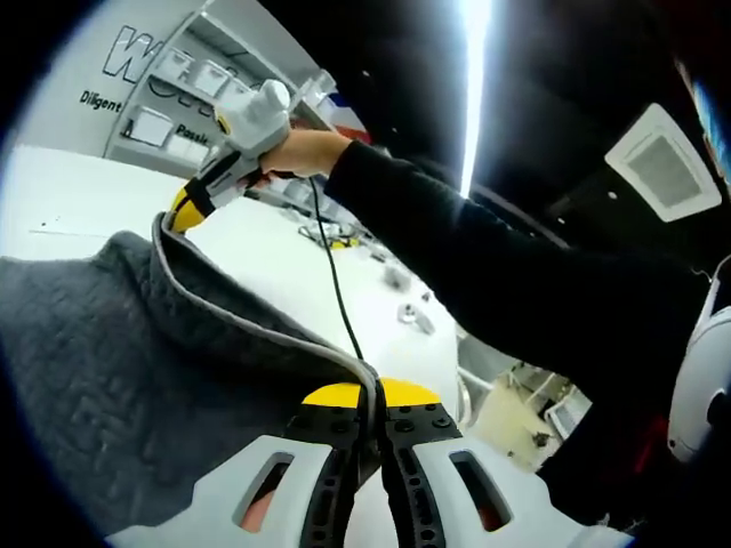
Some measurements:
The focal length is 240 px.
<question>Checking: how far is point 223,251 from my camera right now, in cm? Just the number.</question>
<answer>44.0</answer>
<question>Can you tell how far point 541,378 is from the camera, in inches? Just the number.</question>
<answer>128.9</answer>
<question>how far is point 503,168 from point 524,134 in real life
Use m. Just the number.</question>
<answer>0.982</answer>
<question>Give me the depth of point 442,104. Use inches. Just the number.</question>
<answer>98.2</answer>
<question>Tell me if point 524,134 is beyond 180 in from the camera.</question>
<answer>Nope.</answer>
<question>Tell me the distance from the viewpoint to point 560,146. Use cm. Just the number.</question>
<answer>179.8</answer>
